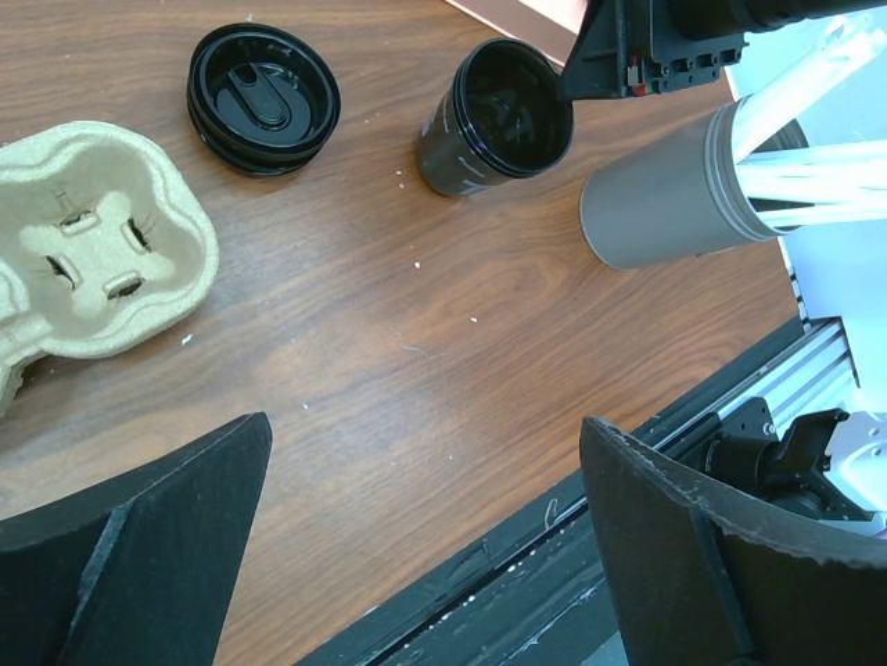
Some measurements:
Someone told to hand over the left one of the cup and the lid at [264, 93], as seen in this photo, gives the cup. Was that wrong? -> yes
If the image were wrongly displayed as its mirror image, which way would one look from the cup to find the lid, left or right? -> right
